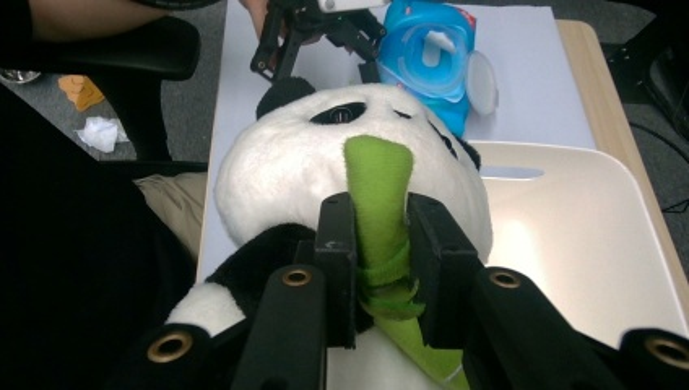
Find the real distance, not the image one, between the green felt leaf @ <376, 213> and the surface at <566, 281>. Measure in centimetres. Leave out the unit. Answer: 37.5
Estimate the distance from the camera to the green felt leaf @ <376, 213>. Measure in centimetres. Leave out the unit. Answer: 9.7
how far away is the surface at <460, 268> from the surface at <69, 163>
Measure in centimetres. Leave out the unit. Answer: 41.0
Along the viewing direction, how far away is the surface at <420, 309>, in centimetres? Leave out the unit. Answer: 8.4
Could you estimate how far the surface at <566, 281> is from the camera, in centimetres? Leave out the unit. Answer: 37.9
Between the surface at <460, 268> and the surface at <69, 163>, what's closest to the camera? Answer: surface at <460, 268>
